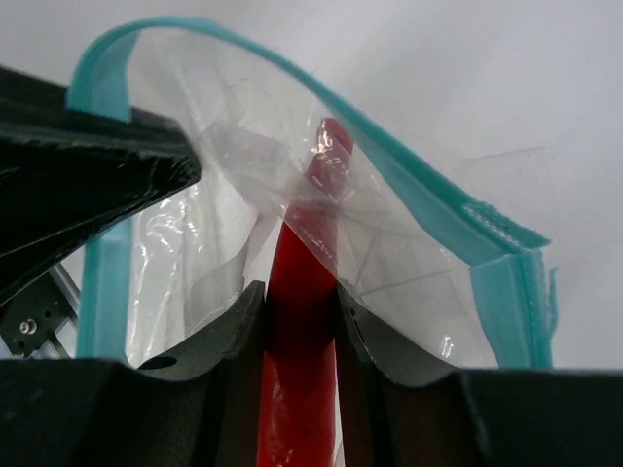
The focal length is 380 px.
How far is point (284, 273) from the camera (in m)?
0.127
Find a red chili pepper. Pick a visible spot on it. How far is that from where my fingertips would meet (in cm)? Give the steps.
Where the fingertips would meet: pixel (301, 288), depth ≈ 14.9 cm
Red chili pepper: pixel (297, 413), depth ≈ 12.2 cm
Forward = object depth − fingertip depth = 12.2 − 14.9 = -2.7 cm
Right of the fingertips ≈ -0.1 cm
Down from the fingertips ≈ 3.7 cm
Distance = √(forward² + right² + down²) = √((-2.7)² + (-0.1)² + 3.7²) = 4.6 cm
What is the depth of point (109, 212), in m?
0.093
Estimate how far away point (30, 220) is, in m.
0.083
